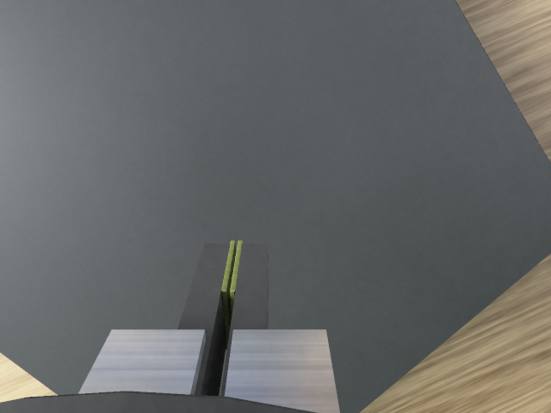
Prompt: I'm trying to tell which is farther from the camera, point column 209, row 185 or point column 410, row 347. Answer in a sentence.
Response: Of point column 209, row 185 and point column 410, row 347, the one with the larger depth is point column 410, row 347.

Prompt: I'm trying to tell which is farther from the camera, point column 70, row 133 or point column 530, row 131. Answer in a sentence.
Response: Of point column 70, row 133 and point column 530, row 131, the one with the larger depth is point column 530, row 131.

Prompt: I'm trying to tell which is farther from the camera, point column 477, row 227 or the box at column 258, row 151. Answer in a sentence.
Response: Of point column 477, row 227 and the box at column 258, row 151, the one with the larger depth is point column 477, row 227.

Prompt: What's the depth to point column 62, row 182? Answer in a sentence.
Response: Seen from the camera, point column 62, row 182 lies at a depth of 0.136 metres.

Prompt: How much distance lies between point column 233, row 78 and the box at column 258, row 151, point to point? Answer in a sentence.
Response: distance from point column 233, row 78 to the box at column 258, row 151 is roughly 0.027 metres

